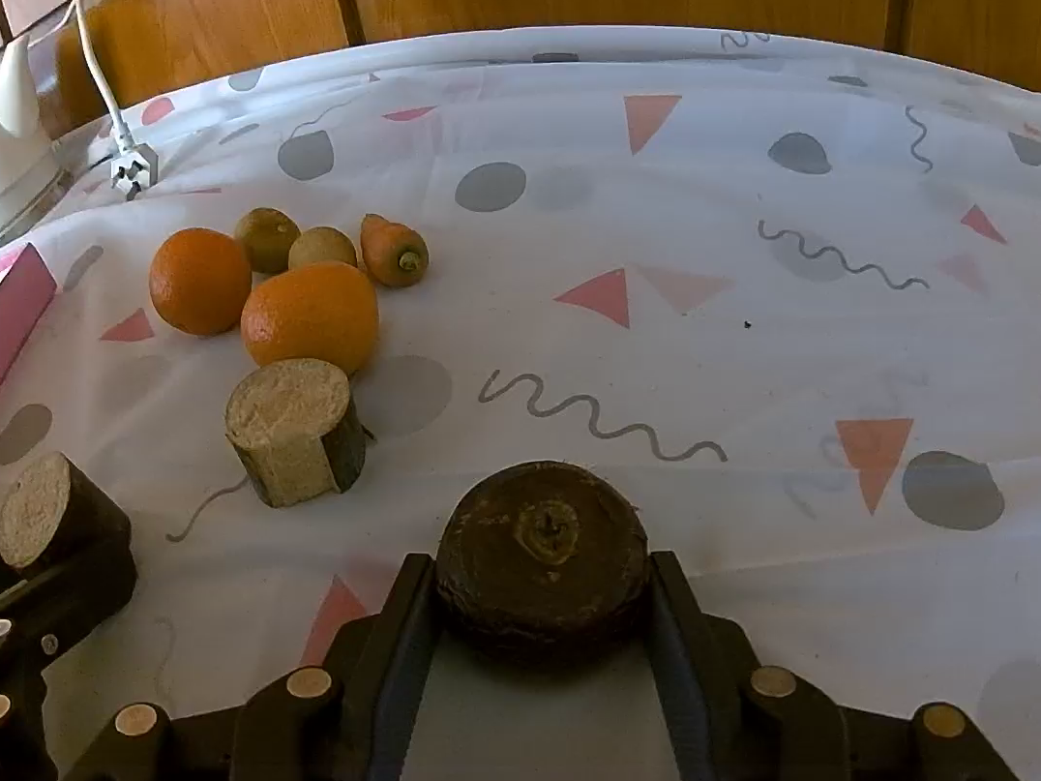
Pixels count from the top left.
Operator: Which way, right or left, should the patterned cloth located at (929, 357) be pushed, as seen from the camera, to bring it to the middle of the picture?
Robot: left
Operator: If depth is the z coordinate along the optical axis, pointing away from the lens, is the depth of the dark brown round fruit located at (542, 554) higher than that of the carrot located at (392, 248)?
Robot: no
